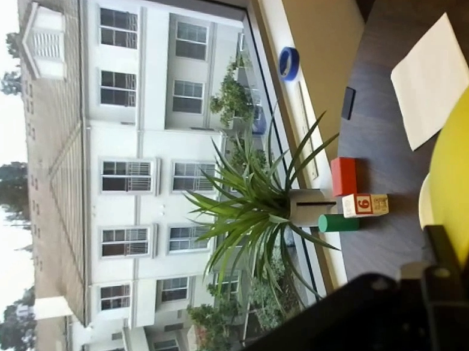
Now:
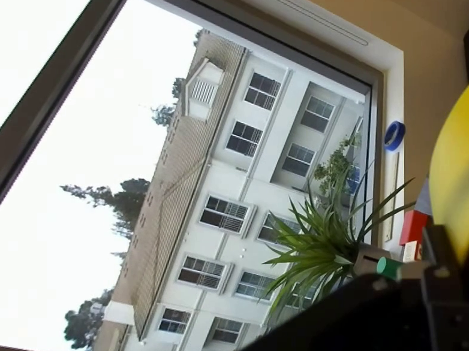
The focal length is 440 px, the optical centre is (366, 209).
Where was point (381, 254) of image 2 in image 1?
[313, 195]
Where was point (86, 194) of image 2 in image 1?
out of view
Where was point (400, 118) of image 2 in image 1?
[290, 42]
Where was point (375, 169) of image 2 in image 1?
[280, 106]
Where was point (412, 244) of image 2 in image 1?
[350, 198]
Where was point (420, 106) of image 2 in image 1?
[307, 23]
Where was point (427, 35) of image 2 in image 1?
out of view
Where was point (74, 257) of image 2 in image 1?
out of view
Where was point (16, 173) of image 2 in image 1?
out of view
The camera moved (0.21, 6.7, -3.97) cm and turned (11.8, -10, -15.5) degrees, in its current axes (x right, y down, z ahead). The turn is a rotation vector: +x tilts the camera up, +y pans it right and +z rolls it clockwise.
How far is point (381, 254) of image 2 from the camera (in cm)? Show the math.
In image 1: (313, 195)
Lens distortion: small
Without the rotation = (313, 195) rotated by (-11.8, 10, 15.5) degrees = (383, 282)
Disparity in y = 282 − 254 = 28 px
Pixels from centre = 282 − 209 = 73 px
Depth = (focal length × move down − pixels from centre × move ahead) ÷ disparity = (440 × 6.7 − 73 × (-3.97)) ÷ 28 = (2948 − (-289.81)) ÷ 28 = 3237.81 ÷ 28 = 115.6 cm
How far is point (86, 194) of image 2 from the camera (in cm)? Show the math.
In image 1: out of view, so can't triangulate
Depth by eye ≈ 113.5 cm
